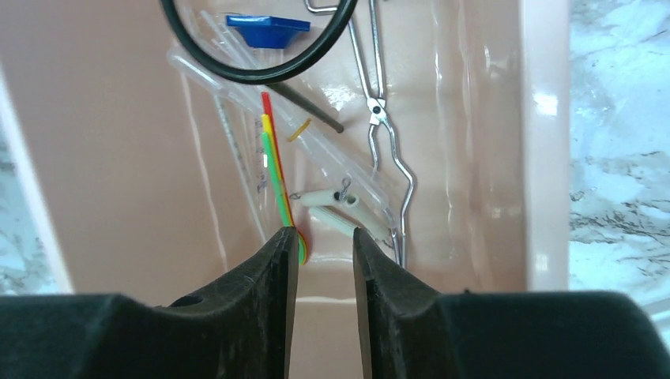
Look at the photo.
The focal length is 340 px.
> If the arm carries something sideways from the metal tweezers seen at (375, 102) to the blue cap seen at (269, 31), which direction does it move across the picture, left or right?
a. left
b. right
a
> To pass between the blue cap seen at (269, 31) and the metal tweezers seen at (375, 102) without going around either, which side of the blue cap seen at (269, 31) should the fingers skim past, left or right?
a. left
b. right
b
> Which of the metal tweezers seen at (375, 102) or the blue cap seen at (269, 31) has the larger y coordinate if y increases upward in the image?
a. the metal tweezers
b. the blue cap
b
